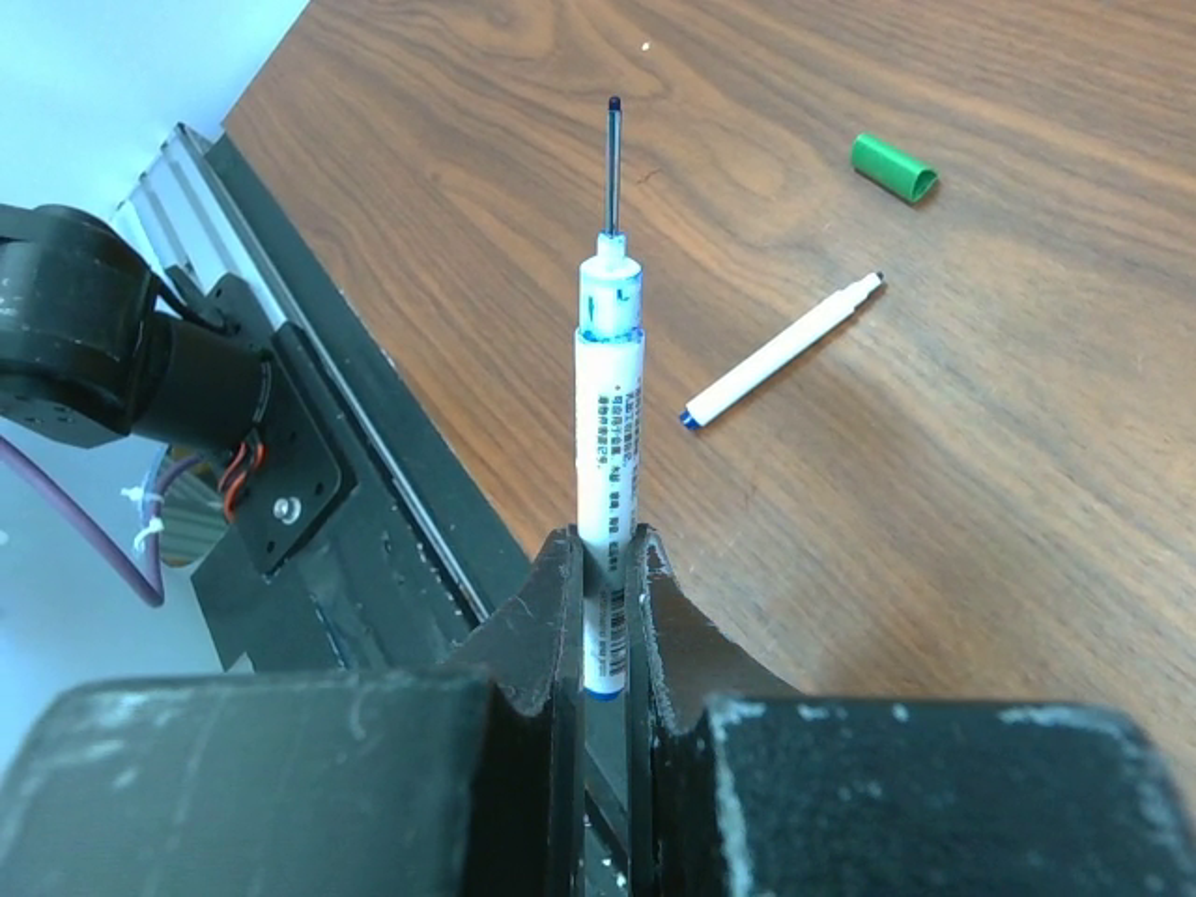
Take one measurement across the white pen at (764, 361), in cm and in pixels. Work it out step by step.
Physical size ≈ 8.4 cm
Opposite edges: (684, 423), (881, 274)
Apparent size = √((881 − 684)² + (423 − 274)²) = 247 px
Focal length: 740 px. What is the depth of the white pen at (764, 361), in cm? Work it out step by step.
Depth = focal length × physical size / apparent size = 740 × 8.4 / 247 = 25.2 cm
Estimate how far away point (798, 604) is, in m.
0.238
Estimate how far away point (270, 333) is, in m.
0.414
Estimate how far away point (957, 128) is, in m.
0.253
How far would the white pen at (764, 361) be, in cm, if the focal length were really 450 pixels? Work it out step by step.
Depth = focal length × physical size / apparent size = 450 × 8.4 / 247 = 15.3 cm
